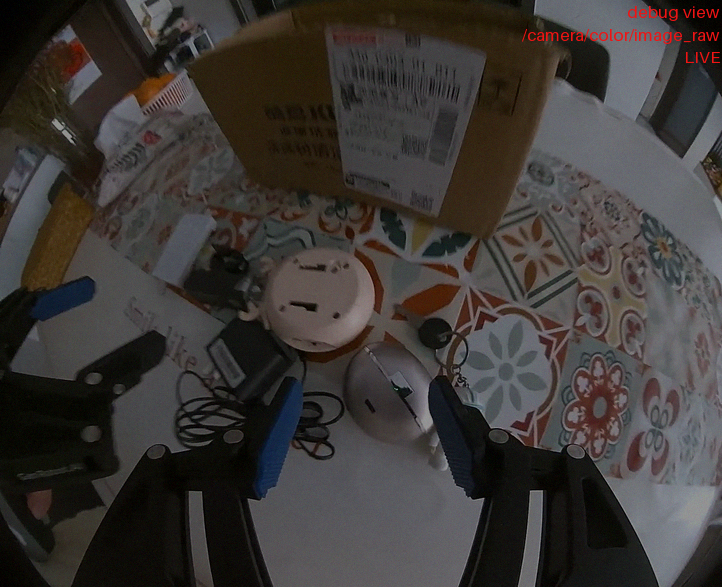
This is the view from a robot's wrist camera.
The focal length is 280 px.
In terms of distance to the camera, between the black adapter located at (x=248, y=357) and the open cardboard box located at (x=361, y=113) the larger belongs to the black adapter.
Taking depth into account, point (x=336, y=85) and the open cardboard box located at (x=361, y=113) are 0.9 in apart.
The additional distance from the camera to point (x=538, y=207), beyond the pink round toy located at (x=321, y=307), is 1.6 in.
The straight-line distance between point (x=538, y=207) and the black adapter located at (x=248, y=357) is 10.3 in.
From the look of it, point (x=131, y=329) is 9.0 in from the camera.
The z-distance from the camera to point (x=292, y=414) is 4.1 in.
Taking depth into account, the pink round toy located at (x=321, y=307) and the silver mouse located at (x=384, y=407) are 2.7 in apart.
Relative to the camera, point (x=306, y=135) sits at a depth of 6.5 in.
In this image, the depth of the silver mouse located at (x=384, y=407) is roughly 5.8 in.
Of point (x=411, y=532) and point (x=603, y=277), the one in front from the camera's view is point (x=411, y=532).
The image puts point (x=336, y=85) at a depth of 4.6 in.
